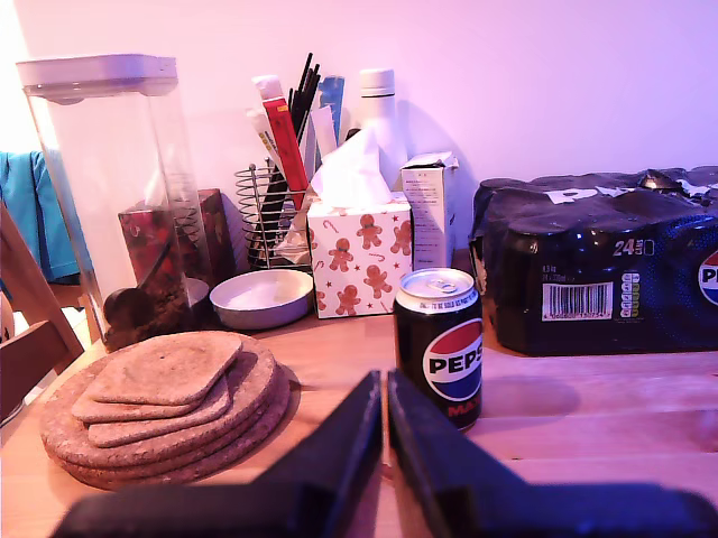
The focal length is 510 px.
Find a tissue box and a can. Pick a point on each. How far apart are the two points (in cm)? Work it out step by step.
Tissue box: at (360, 243), depth: about 53.9 cm
Can: at (438, 303), depth: about 33.2 cm
Gap in the image plane: about 7.4 cm
Depth gap = 53.9 - 33.2 = 20.7 cm
Total distance = sqrt(gap in the image plane^2 + depth gap^2) = sqrt(7.4^2 + 20.7^2) = 22.0 cm
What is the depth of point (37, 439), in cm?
42.0
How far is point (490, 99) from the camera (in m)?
0.658
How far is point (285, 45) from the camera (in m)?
0.647
